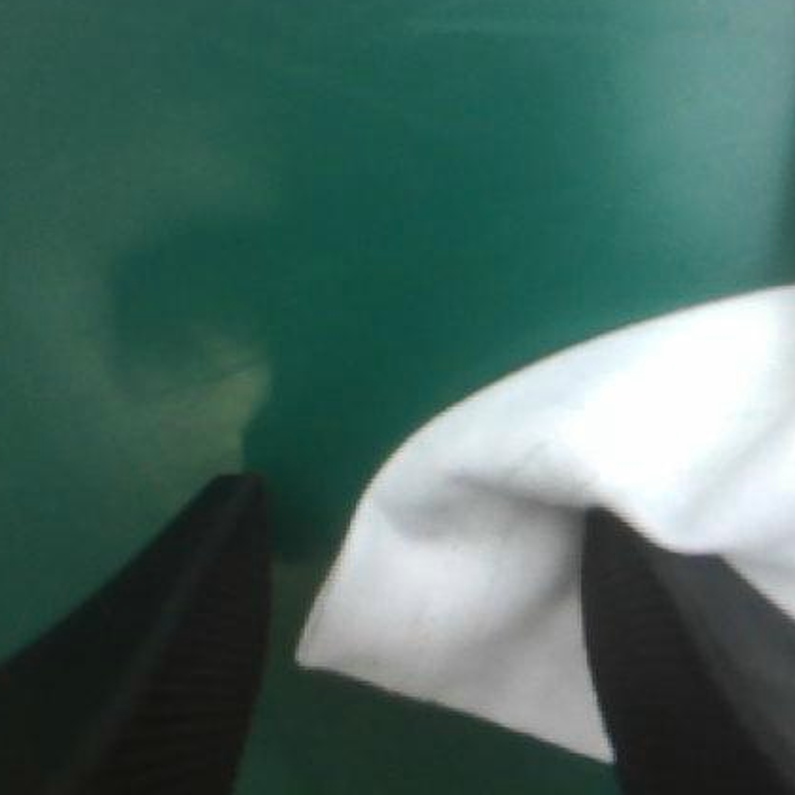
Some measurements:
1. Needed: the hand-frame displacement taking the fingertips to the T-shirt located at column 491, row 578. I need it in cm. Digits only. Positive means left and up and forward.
(-0.7, -0.7, +0.1)
